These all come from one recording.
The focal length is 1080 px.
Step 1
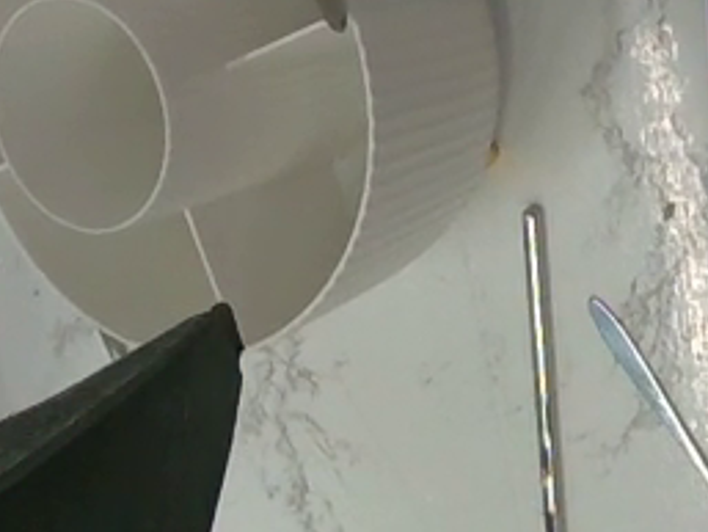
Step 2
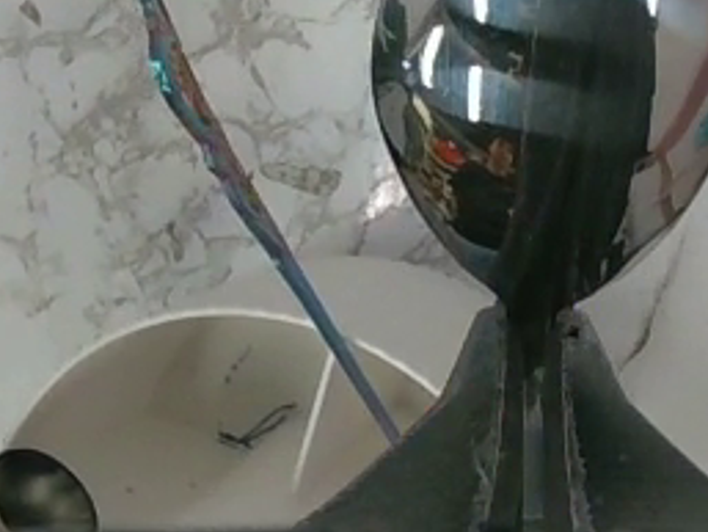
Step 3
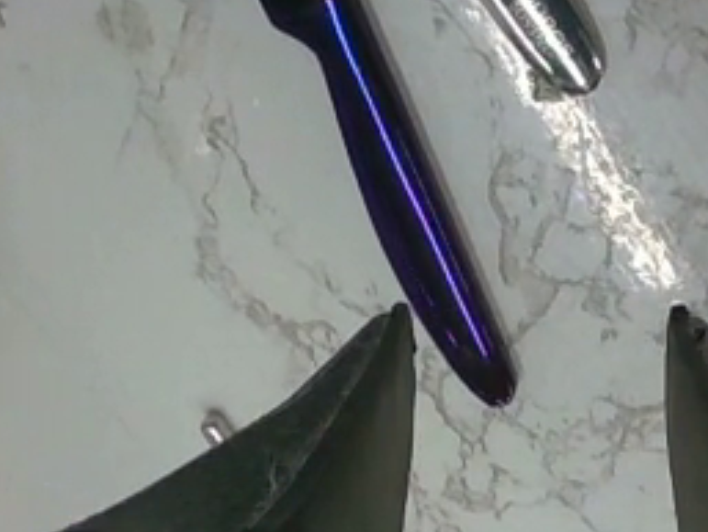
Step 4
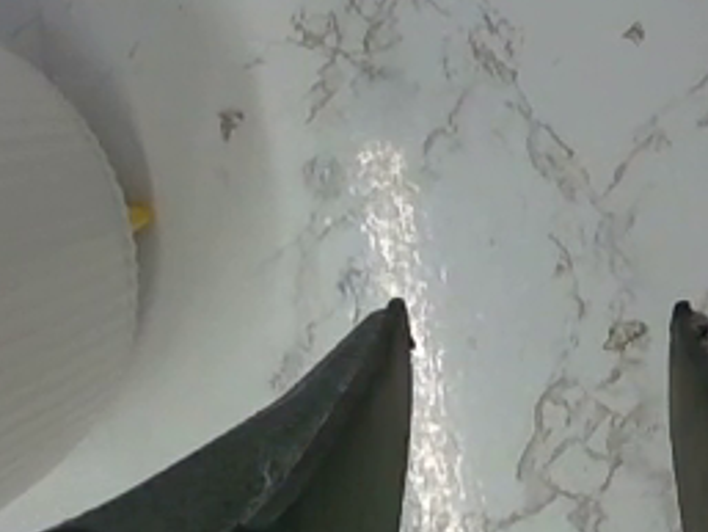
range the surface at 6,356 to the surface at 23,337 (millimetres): 6
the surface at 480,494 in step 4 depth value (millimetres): 316
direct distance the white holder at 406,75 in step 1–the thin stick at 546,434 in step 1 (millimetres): 156
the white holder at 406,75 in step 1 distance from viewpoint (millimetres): 276
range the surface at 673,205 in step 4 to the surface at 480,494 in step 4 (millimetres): 102
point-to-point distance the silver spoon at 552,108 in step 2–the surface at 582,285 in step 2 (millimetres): 24
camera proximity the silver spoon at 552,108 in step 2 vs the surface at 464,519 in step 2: surface at 464,519 in step 2
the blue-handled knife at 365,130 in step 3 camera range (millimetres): 234
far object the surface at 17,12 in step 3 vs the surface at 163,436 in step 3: surface at 163,436 in step 3
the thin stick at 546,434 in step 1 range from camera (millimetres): 375
